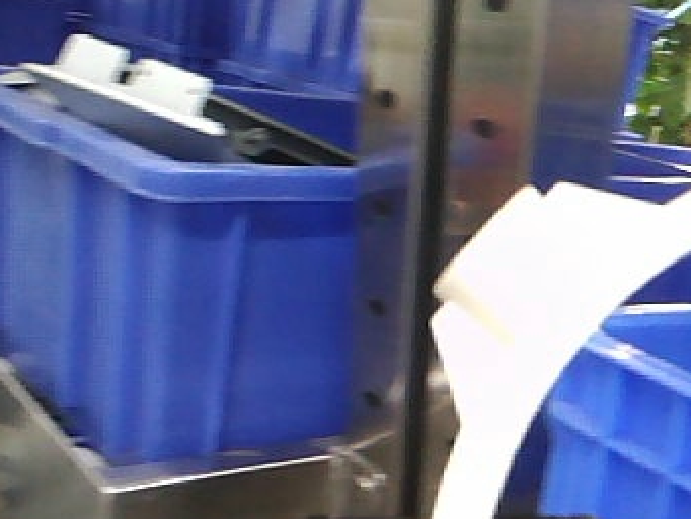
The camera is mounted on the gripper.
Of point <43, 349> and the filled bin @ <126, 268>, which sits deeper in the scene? point <43, 349>
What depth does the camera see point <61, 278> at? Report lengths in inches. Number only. 22.4
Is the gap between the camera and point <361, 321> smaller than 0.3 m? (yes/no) No
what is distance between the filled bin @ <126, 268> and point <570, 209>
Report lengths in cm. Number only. 38.8
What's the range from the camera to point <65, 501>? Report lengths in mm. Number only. 532
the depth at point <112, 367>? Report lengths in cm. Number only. 52.9
